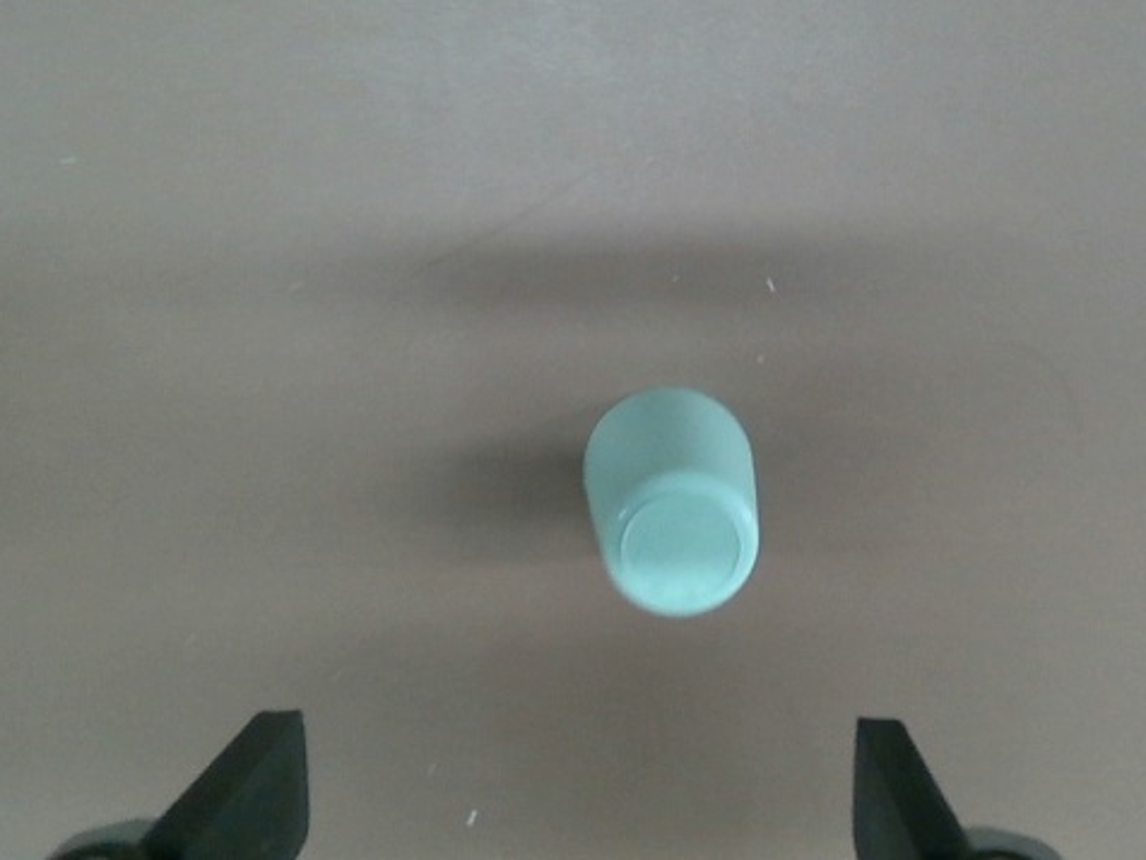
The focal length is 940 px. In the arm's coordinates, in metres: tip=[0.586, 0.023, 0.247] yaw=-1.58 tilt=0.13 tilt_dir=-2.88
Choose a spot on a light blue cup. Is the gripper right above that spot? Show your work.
Light blue cup: at (670, 456)
Where the gripper would land: (599, 401)
Gap right in the picture ≈ 0.027 m
Gap up in the picture ≈ -0.008 m
Picture right, in the arm's axes = (cos(yaw), sin(yaw)) = (cos(-1.58), sin(-1.58)) = (-0.009, -1.000)
Picture up, in the arm's axes = (-sin(yaw), cos(yaw)) = (1.000, -0.009)
Move = gap right × picture right + gap up × picture up = 0.027 × (-0.009, -1.000) + (-0.008) × (1.000, -0.009) = (-0.008, -0.027) m
Goal = tip + move = (0.586, 0.023) + (-0.008, -0.027) = (0.578, -0.004) m
Distance to move = √((-0.008)² + (-0.027)²) = 0.028 m
Lined up (within 0.02 m)? 0.028 ≥ 0.02, so no
